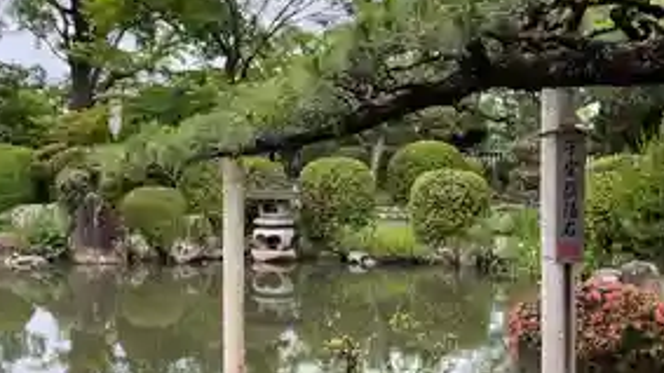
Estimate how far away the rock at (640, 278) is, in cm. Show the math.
Opposite edges: (619, 269), (661, 281)
Actual size ≈ 30.7 cm
Size in the image = √((661 − 619)² + (281 − 269)²) = 44 px
Focal length ≈ 890 px
Distance = focal length × actual size / size in the image = 890 × 30.7 / 44 = 621.0 cm
